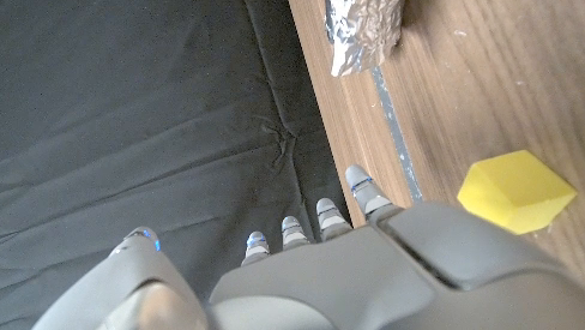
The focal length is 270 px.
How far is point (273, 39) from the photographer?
572 mm

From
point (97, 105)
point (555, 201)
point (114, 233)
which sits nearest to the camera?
point (555, 201)

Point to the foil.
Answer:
(366, 9)

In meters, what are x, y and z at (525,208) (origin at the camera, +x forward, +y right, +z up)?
(0.127, 0.096, -0.017)

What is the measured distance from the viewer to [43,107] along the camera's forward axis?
53.9cm

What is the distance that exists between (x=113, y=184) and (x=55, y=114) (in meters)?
0.216

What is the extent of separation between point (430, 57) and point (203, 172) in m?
0.426

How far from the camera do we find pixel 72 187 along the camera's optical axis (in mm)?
500

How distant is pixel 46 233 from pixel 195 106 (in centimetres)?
39.9

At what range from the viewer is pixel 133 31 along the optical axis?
0.565 m

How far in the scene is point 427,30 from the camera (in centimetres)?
19.4

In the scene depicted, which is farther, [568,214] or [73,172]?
[73,172]

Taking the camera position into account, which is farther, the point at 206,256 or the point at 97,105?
the point at 97,105

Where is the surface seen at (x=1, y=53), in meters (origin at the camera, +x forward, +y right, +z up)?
(0.573, -0.717, 0.255)

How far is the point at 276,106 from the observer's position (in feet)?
1.812

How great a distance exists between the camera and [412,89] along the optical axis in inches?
8.87

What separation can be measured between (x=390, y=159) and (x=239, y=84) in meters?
0.365

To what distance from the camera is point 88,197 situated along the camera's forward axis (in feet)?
1.628
